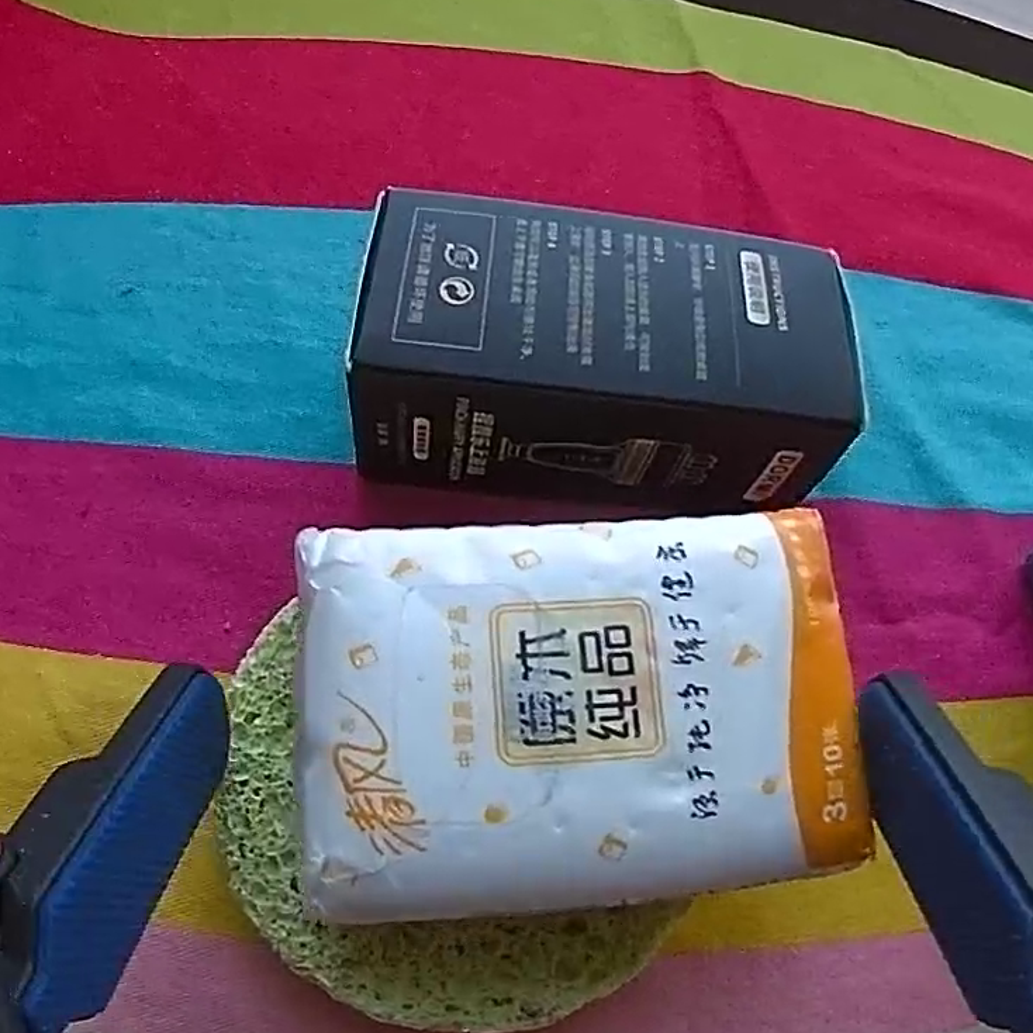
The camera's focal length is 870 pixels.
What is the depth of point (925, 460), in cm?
17.7
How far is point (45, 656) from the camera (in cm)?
13.4
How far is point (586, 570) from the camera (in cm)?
10.9
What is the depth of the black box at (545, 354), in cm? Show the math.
True size ≈ 8.2 cm
Edge pixels: (352, 331), (864, 392)
Apparent size = √((864 - 352)² + (392 - 331)²) = 516 px
Distance from the camera = focal length · true size / apparent size = 870 · 8.2 / 516 = 13.8 cm
